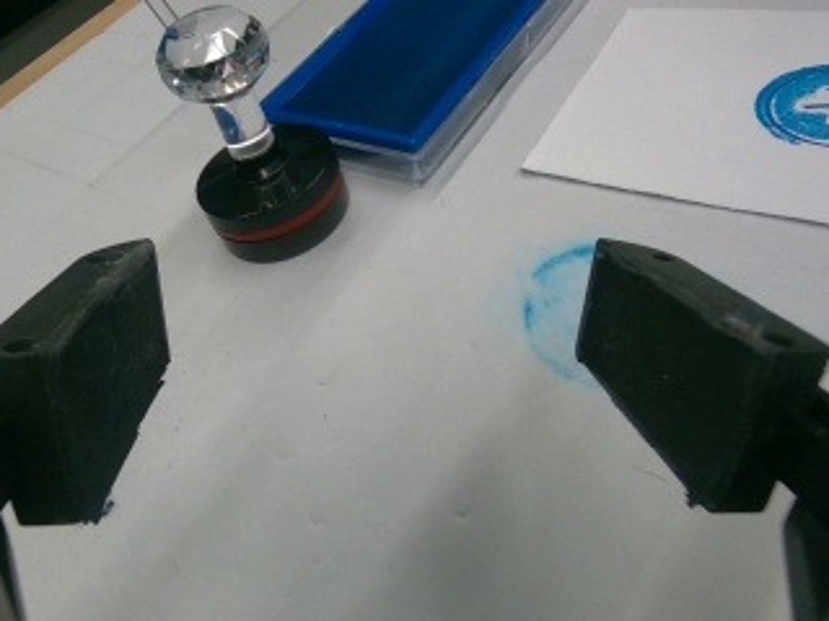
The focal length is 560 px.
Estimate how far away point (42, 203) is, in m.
0.278
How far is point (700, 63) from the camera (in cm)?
20.4
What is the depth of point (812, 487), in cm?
6.7
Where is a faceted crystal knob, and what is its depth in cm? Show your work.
Position in the image: (213, 50)
Opposite edges: (202, 103), (268, 41)
Apparent size = sqrt((268 - 202)^2 + (103 - 41)^2) = 91 px
Actual size: about 2.7 cm
Depth = focal length * actual size / apparent size = 560 * 2.7 / 91 = 16.6 cm
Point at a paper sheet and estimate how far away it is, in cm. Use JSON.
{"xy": [726, 109], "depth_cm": 18.7}
